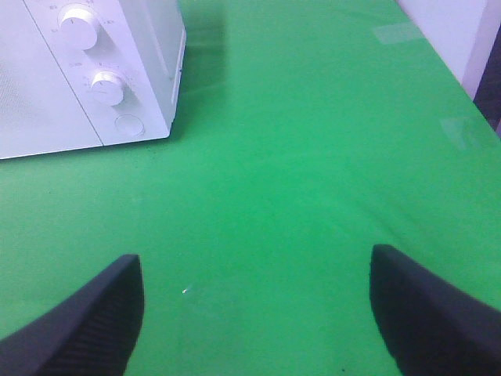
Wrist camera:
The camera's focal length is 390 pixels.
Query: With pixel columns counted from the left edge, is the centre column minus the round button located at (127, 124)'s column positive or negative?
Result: Positive.
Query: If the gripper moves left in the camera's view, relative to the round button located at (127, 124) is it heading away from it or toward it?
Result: Toward it.
